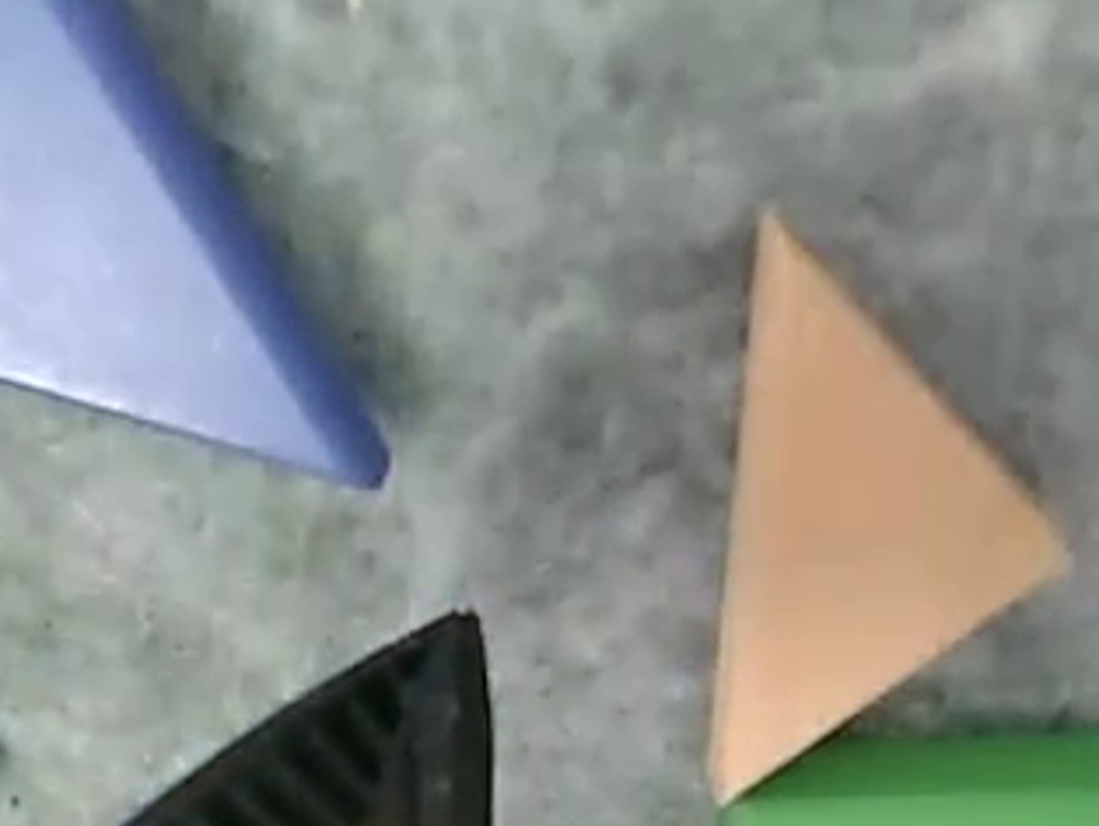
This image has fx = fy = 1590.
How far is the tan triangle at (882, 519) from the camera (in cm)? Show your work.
Actual span ≈ 2.4 cm
Endpoints: (734, 506), (1061, 536)
Span in the image = sqrt((1061 - 734)^2 + (536 - 506)^2) = 328 px
Distance = focal length * actual span / span in the image = 1590 * 2.4 / 328 = 11.6 cm
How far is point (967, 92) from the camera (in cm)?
11.2
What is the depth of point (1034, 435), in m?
0.122
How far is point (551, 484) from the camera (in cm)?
12.5
